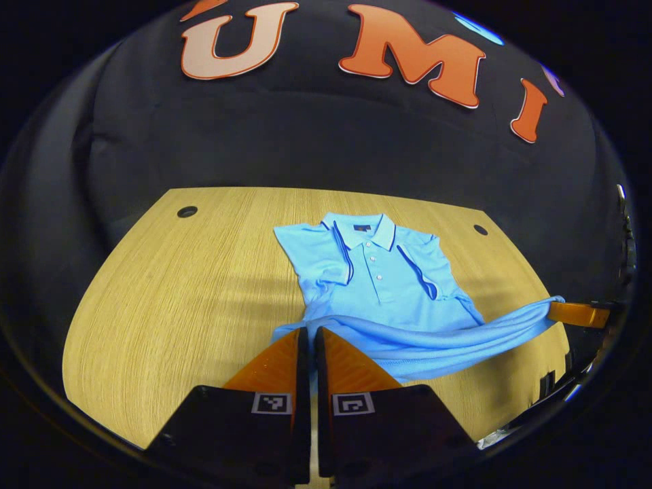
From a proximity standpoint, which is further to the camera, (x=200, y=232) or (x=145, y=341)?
(x=200, y=232)

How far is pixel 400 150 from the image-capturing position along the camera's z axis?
50.3cm

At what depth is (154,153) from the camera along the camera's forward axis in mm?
436

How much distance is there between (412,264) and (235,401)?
40.4 cm

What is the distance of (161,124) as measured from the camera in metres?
0.38

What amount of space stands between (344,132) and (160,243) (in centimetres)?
52.4

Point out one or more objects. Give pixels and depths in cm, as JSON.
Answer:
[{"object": "wooden table", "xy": [183, 292], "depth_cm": 29.5}, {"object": "light blue polo shirt", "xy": [383, 278], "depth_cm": 37.2}]

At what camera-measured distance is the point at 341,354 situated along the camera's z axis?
0.357ft

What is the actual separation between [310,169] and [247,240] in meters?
0.29

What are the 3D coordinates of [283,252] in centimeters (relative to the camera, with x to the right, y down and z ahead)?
(-7.9, 1.8, 40.1)

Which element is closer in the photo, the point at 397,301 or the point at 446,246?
the point at 397,301

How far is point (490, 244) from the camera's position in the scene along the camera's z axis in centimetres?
52.7

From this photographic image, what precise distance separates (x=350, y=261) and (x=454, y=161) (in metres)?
0.49

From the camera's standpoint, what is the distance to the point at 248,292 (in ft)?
1.05

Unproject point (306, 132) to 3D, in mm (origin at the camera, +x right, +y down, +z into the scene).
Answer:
(-43, -316, 471)

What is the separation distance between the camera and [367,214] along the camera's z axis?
0.55 meters

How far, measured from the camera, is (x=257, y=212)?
0.50 meters

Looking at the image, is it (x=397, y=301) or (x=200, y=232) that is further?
(x=200, y=232)
